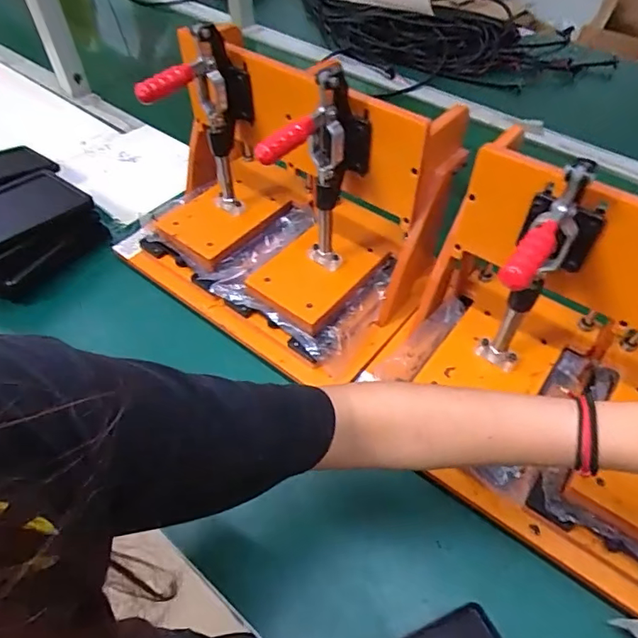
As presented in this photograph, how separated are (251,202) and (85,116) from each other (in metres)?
0.503

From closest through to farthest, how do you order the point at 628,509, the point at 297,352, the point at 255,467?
the point at 255,467 → the point at 628,509 → the point at 297,352

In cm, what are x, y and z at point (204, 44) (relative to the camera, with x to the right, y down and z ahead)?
(-11.7, -28.1, 51.6)

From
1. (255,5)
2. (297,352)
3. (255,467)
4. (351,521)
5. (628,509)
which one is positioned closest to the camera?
(255,467)

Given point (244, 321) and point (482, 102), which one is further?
point (482, 102)

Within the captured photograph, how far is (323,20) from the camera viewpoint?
47.01 inches

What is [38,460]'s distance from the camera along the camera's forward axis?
0.642 feet

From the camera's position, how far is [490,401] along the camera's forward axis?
0.362 metres

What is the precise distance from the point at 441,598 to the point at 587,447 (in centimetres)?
20.3

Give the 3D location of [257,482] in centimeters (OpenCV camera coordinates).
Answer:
(-4.1, 10.9, 33.8)

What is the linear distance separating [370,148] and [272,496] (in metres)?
0.350

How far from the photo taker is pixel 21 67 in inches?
41.43

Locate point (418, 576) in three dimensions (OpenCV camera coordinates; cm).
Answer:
(8.9, 23.0, 45.3)

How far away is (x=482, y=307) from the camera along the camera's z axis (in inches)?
21.92

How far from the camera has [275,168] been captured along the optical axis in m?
0.714

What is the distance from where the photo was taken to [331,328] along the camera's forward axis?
568 millimetres

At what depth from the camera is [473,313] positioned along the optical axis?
55.0cm

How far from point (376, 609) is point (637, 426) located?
266 millimetres

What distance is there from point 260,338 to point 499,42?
0.881 m

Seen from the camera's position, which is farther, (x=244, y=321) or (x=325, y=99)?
(x=244, y=321)

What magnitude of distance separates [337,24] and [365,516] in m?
1.125

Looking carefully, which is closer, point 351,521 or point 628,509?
point 628,509

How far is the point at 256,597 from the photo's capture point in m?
0.445
